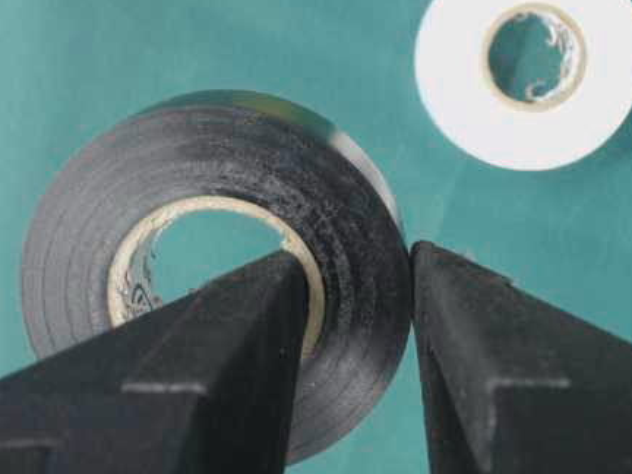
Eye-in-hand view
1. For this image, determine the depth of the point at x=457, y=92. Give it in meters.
0.31m
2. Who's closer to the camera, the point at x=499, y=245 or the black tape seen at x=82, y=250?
the black tape seen at x=82, y=250
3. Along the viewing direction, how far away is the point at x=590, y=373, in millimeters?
89mm
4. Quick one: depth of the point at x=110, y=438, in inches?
3in
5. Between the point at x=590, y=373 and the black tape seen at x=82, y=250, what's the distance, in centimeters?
9cm
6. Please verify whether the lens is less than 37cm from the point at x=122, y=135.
yes
